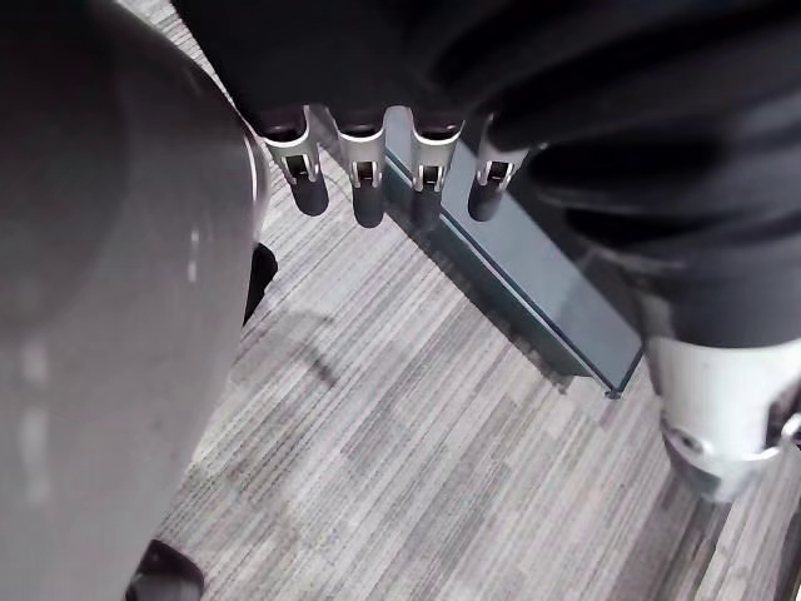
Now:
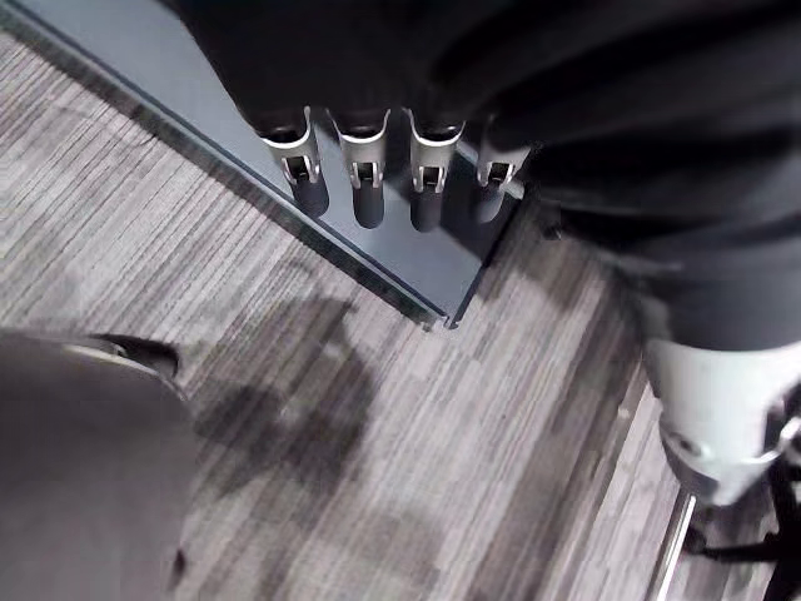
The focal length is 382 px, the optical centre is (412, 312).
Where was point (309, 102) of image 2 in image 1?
on the gripper
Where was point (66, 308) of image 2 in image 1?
[293, 334]
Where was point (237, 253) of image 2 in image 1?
[419, 303]
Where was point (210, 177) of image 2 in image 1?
[409, 237]
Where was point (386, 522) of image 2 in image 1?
[514, 574]
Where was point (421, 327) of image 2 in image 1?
[557, 388]
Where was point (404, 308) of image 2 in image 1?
[544, 369]
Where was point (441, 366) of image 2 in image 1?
[571, 427]
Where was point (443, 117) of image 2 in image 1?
on the gripper
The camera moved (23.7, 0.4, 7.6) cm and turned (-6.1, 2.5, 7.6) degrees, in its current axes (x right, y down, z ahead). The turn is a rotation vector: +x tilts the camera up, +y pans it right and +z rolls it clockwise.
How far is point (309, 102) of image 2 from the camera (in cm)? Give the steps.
In image 1: it moves with the camera, so can't triangulate
Depth ≈ 8.2 cm
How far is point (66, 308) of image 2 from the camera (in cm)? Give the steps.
In image 1: (293, 334)
Lens distortion: small
With the camera's turn undone = (293, 334) rotated by (6.1, -2.5, -7.6) degrees = (276, 310)
Parallax in x = 276 - 66 = 210 px
Pixels from centre = 276 - 412 = -136 px
Depth = (focal length × move right - pixels from centre × move ahead) / parallax = (382 × 23.7 - (-136) × 7.6) / 210 = (9053.4 - (-1033.6)) / 210 = 10087 / 210 = 48.0 cm
